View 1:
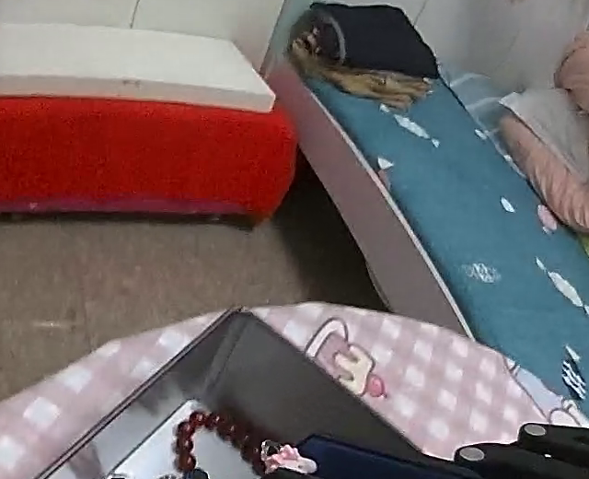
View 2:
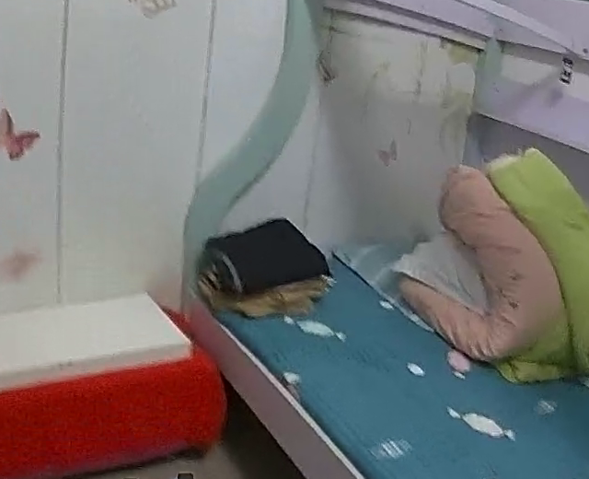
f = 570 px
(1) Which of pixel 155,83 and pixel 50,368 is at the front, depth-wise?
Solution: Pixel 50,368 is nearer the lens.
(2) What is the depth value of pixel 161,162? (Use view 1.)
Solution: Depth: 1.228 m.
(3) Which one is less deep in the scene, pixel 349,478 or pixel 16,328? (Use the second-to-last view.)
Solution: Pretty sure it's pixel 349,478.
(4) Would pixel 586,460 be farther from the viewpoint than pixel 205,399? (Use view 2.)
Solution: No
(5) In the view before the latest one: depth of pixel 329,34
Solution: 1.316 m.
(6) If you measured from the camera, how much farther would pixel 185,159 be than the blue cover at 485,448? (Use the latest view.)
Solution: About 0.427 m further away.
